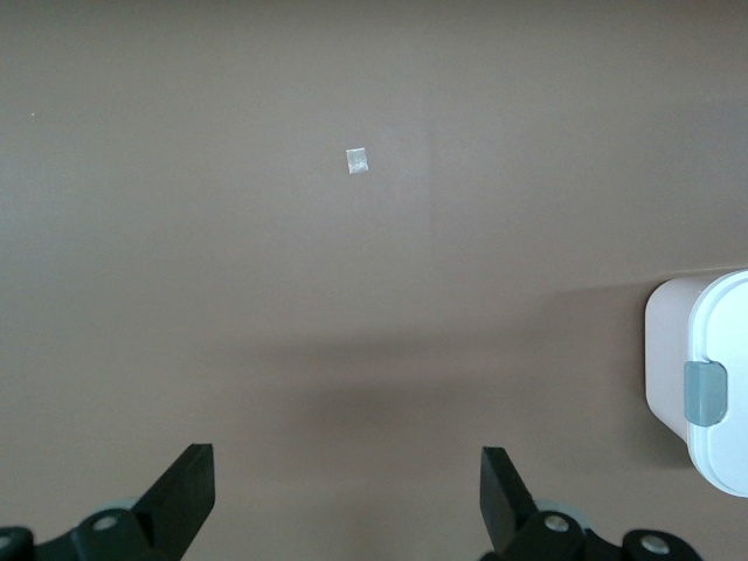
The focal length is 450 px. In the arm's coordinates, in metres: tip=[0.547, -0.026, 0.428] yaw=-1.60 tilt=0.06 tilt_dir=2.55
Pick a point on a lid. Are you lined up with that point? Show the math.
Lid: at (718, 330)
Where the gripper would land: (379, 291)
Error right in the picture: about 0.333 m
Error up in the picture: about -0.025 m
Picture right, in the arm's axes = (cos(yaw), sin(yaw)) = (cos(-1.60), sin(-1.60)) = (-0.029, -1.000)
Picture up, in the arm's axes = (-sin(yaw), cos(yaw)) = (1.000, -0.029)
Move = error right * picture right + error up * picture up = 0.333 * (-0.029, -1.000) + (-0.025) * (1.000, -0.029) = (-0.035, -0.332) m
Target = tip + move = (0.547, -0.026) + (-0.035, -0.332) = (0.512, -0.358) m
Distance to move = sqrt((-0.035)^2 + (-0.332)^2) = 0.334 m
Lined up (within 0.02 m)? 0.334 >= 0.02, so no
